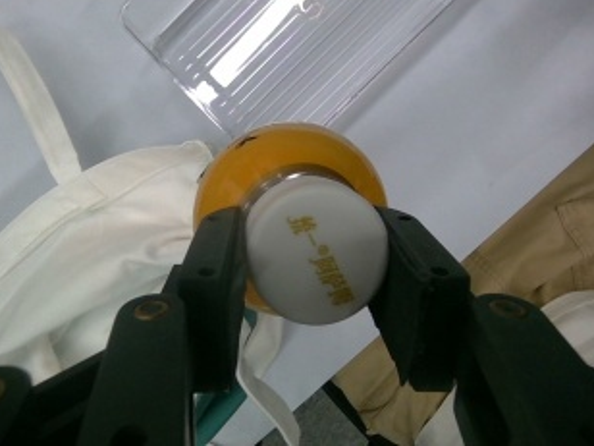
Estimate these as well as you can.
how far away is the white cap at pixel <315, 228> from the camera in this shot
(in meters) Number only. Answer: 0.090
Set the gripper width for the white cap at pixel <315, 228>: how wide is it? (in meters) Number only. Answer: 0.030
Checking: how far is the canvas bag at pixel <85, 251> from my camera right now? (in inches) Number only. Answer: 12.3
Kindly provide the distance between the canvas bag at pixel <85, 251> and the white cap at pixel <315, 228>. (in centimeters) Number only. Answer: 26.7
